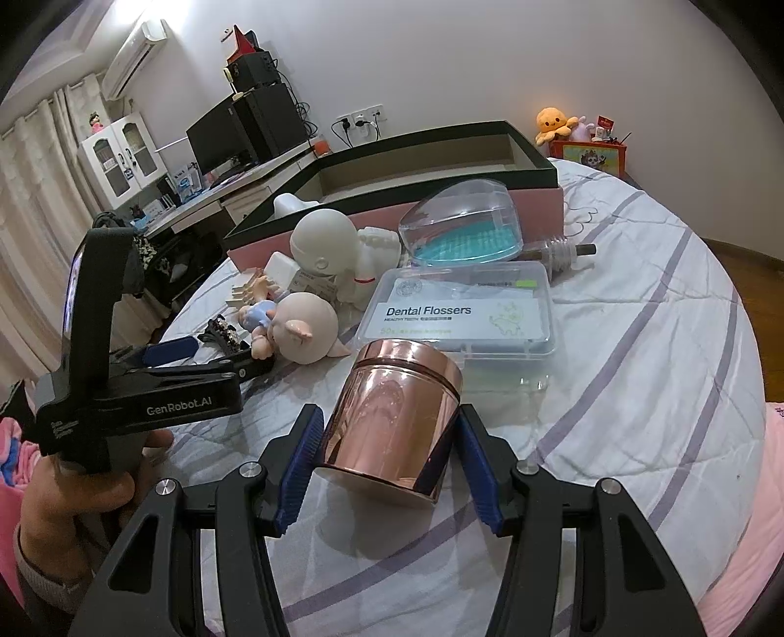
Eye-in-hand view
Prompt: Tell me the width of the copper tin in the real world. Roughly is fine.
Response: 4cm

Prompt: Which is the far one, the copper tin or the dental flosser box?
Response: the dental flosser box

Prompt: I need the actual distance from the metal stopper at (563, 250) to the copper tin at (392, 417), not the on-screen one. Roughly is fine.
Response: 14cm

